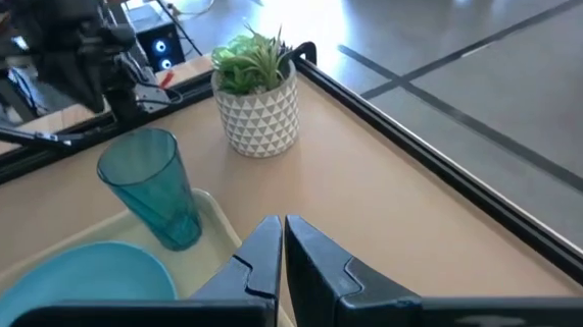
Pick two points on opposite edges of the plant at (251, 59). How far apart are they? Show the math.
True size ≈ 12.0 cm
Opposite edges: (215, 67), (290, 51)
Size in the image = sqrt((290 - 215)^2 + (67 - 51)^2) = 77 px
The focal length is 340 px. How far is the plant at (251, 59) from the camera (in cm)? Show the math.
Depth = focal length * true size / size in the image = 340 * 12.0 / 77 = 53.0 cm
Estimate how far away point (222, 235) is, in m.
0.482
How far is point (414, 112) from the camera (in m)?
2.054
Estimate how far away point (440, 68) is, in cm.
231.8
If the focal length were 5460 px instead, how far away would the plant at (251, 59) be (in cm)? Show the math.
Depth = focal length * true size / size in the image = 5460 * 12.0 / 77 = 850.9 cm
